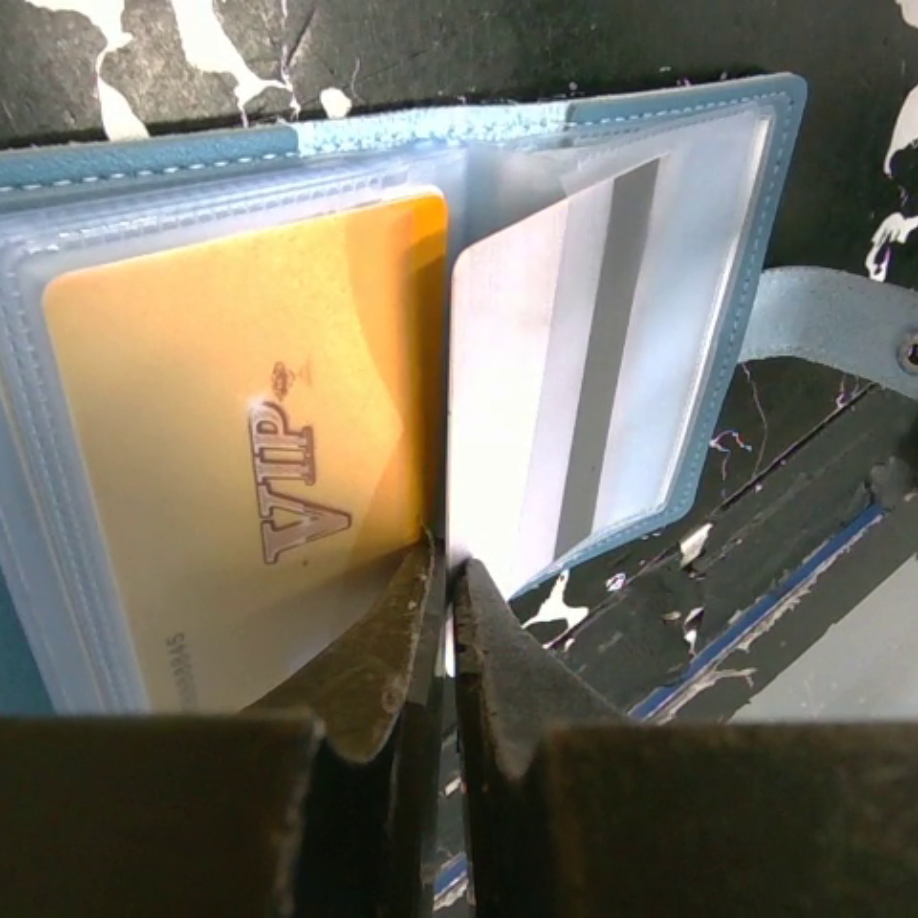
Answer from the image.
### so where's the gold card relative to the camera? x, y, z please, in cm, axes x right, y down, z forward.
-2.7, -1.6, 10.6

